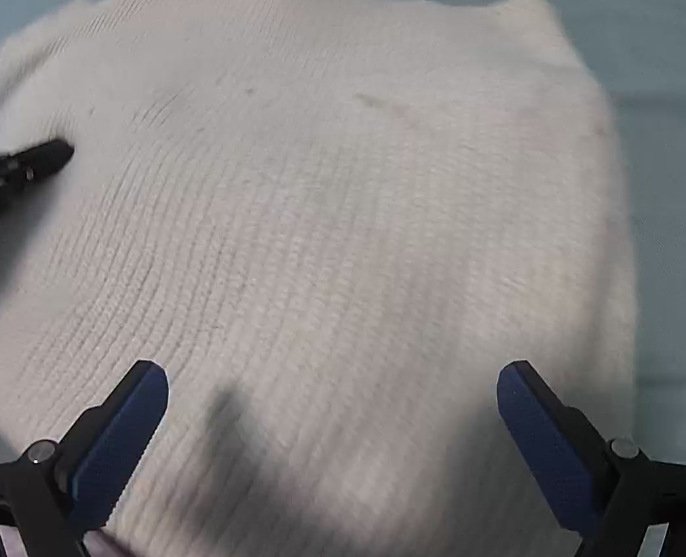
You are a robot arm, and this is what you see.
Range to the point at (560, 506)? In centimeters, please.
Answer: 7.2 centimeters
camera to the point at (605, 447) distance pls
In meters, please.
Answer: 0.071 meters
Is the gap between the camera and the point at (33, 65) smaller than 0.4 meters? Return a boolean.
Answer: true
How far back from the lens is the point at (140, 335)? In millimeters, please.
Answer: 160 millimeters
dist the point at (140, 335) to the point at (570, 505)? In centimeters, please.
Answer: 16.9 centimeters
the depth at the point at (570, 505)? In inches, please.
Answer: 2.7 inches
